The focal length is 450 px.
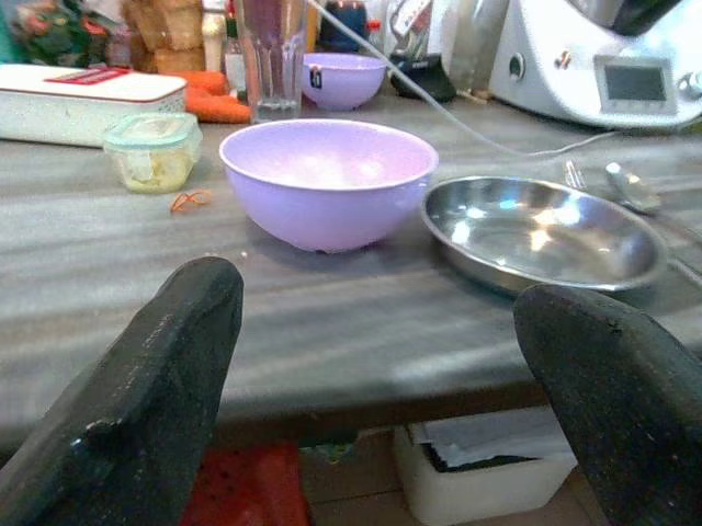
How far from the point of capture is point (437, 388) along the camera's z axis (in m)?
0.227

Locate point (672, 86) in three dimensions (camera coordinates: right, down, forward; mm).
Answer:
(455, -256, 645)

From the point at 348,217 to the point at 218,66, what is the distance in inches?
19.70

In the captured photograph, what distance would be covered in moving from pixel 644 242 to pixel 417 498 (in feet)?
2.199

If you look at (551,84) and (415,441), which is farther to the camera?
(415,441)

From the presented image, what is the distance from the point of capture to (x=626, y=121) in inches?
24.67

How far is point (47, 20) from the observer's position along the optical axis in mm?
564

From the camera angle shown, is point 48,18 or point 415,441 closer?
point 48,18

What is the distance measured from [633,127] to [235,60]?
1.869 ft

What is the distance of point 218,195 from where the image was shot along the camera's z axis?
15.08 inches

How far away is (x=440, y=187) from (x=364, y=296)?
11.4 centimetres

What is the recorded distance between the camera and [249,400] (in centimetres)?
20.8

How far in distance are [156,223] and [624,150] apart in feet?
1.828

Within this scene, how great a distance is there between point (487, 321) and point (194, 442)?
0.685 feet

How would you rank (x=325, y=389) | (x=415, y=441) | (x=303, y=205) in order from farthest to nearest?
(x=415, y=441) → (x=303, y=205) → (x=325, y=389)

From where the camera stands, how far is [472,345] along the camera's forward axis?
23.9cm

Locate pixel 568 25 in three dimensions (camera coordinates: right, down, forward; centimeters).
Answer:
(30.4, -33.9, 63.9)

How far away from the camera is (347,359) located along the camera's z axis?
22.6 centimetres

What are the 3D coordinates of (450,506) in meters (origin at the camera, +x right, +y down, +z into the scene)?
(0.176, 0.447, 0.832)

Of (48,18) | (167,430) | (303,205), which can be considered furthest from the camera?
(48,18)

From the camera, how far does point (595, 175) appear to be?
48.0 centimetres

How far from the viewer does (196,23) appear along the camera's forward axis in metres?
0.652

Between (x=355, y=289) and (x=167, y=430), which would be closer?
(x=167, y=430)
